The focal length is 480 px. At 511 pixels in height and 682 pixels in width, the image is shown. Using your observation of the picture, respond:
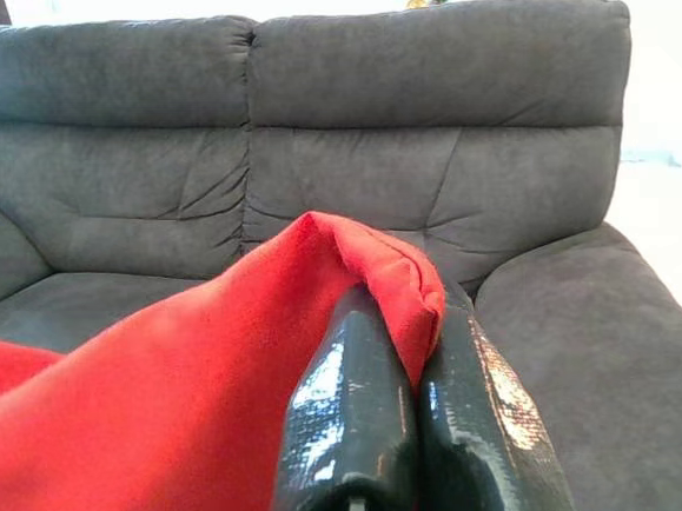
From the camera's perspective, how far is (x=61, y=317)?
34.18 inches

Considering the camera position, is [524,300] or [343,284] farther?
[524,300]

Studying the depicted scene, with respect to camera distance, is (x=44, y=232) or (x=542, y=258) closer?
(x=542, y=258)

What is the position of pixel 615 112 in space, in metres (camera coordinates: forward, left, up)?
(0.847, -0.497, 0.259)

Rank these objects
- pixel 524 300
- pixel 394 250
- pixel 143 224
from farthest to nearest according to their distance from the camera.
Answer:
pixel 143 224 → pixel 524 300 → pixel 394 250

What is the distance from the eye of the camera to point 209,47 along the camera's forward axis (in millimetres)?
938

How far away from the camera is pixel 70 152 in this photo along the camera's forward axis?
1.046m

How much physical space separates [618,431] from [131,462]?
506mm

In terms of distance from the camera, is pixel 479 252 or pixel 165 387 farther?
pixel 479 252

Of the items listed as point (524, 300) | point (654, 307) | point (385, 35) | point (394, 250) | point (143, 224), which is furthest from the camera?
point (143, 224)

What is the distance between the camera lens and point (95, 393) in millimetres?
103

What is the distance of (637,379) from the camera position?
1.707 feet

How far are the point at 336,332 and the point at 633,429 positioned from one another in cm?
51.6

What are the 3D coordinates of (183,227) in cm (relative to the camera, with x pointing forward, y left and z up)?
(101.6, 33.3, 5.9)

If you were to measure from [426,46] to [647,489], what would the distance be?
727 mm

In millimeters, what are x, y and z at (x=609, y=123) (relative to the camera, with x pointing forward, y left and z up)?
(851, -488, 241)

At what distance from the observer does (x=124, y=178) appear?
102.1 centimetres

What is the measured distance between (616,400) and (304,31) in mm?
787

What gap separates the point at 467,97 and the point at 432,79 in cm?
6.9

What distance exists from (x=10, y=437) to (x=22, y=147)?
3.910 feet

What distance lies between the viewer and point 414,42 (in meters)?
0.845

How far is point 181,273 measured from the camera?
1.018 m

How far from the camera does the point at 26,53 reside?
1010 millimetres
